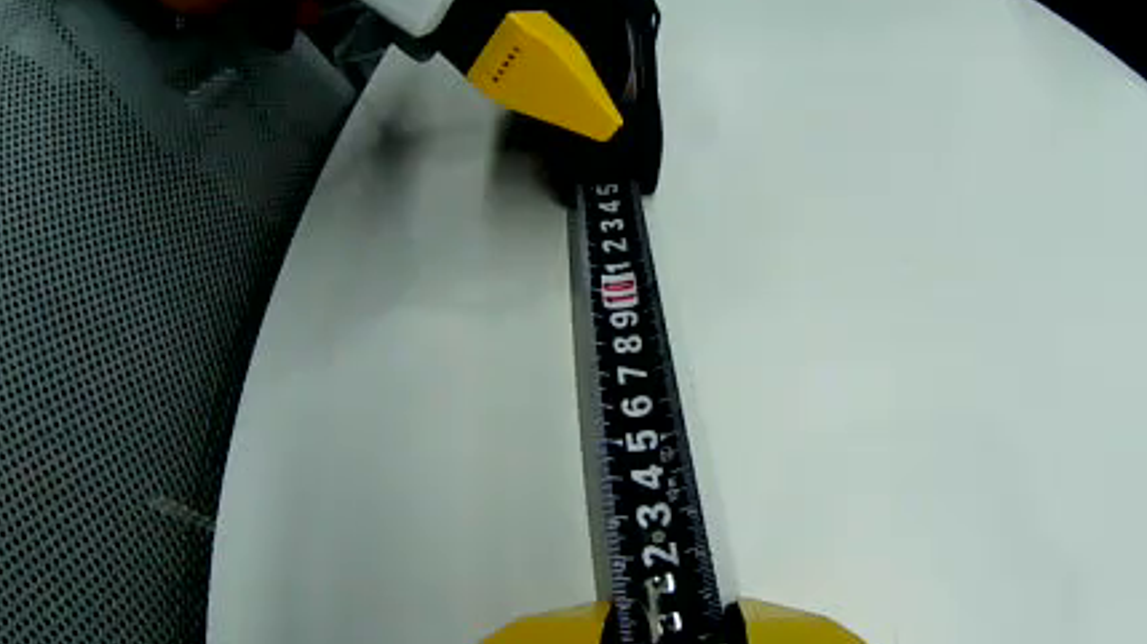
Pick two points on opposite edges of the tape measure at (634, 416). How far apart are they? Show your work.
True span ≈ 2.4 cm
Edges: (584, 427), (679, 408)
Apparent span = √((679 − 584)² + (427 − 408)²) = 97 px
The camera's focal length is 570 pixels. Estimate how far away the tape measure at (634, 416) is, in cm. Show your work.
Depth = focal length × true span / apparent span = 570 × 2.4 / 97 = 14.1 cm
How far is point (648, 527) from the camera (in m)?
0.125
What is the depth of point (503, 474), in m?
0.148
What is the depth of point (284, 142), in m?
0.239
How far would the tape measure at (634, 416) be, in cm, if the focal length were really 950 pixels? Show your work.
Depth = focal length × true span / apparent span = 950 × 2.4 / 97 = 23.5 cm
